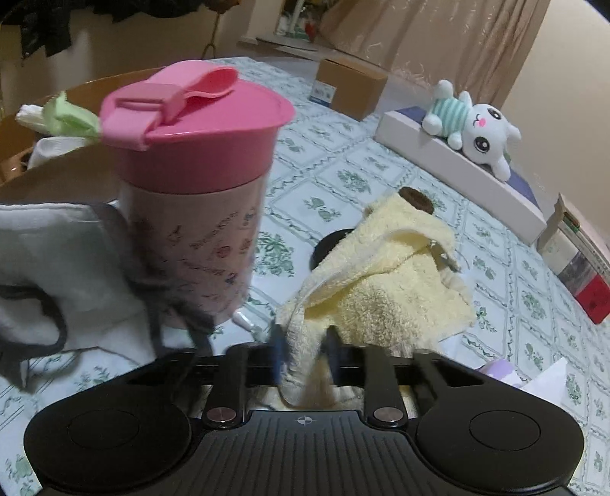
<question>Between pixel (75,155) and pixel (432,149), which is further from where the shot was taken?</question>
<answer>pixel (432,149)</answer>
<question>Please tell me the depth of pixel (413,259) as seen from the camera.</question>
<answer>about 190 millimetres</answer>
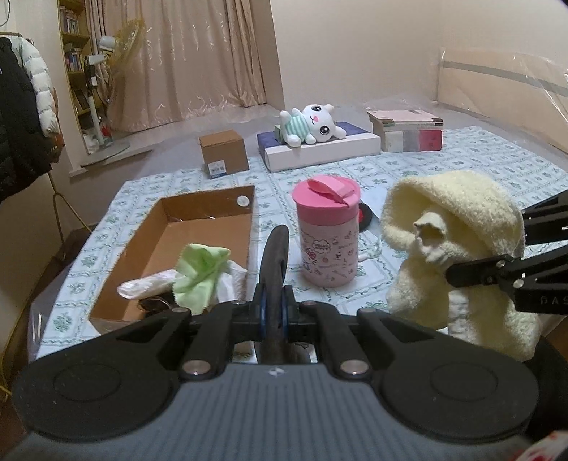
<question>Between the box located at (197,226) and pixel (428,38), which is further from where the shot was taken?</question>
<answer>pixel (428,38)</answer>
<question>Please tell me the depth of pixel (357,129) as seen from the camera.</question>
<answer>about 853 millimetres</answer>
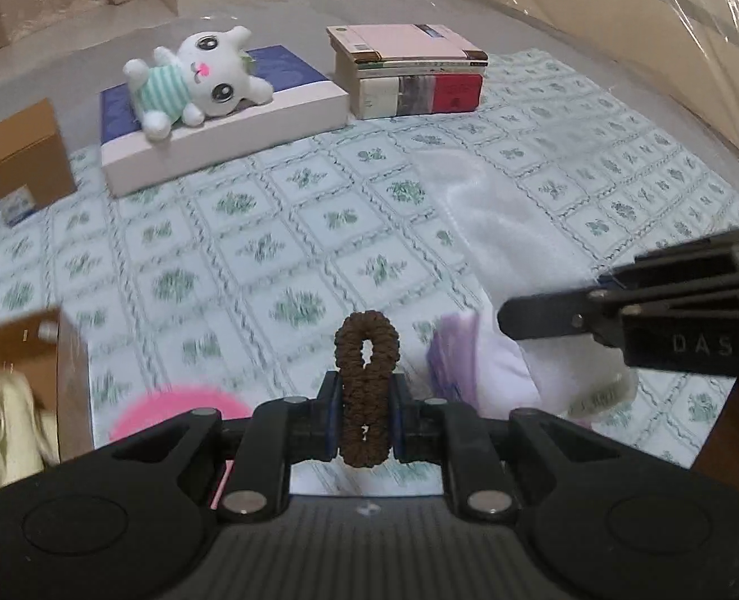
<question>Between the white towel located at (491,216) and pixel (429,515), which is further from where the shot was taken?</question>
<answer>the white towel located at (491,216)</answer>
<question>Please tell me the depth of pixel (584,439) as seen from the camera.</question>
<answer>about 77 millimetres</answer>
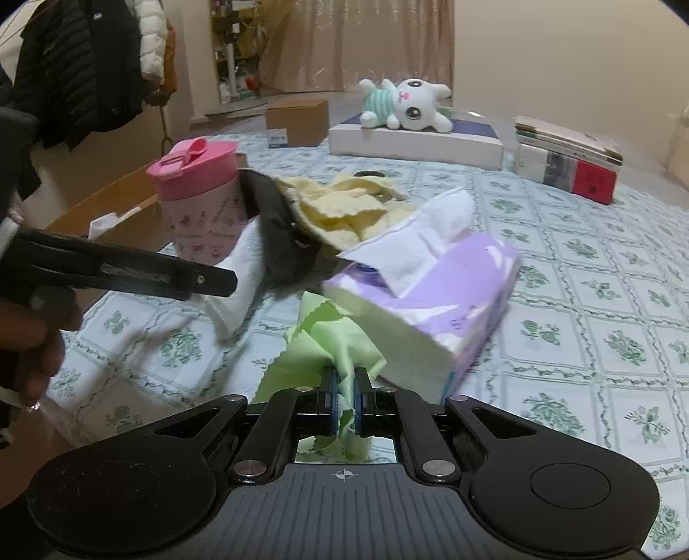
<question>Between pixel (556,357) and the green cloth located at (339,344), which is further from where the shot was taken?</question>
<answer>pixel (556,357)</answer>
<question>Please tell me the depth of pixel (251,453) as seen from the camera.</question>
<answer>about 60 millimetres</answer>
